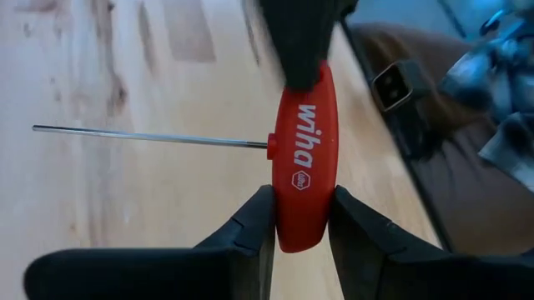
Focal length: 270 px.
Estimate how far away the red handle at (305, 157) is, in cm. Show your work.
True size ≈ 2.6 cm
Opposite edges: (268, 157), (337, 157)
Apparent size = 337 - 268 = 69 px
Distance = focal length * true size / apparent size = 270 * 2.6 / 69 = 10.2 cm
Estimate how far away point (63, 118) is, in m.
0.213
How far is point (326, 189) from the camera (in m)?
0.098
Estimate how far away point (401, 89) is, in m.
0.296
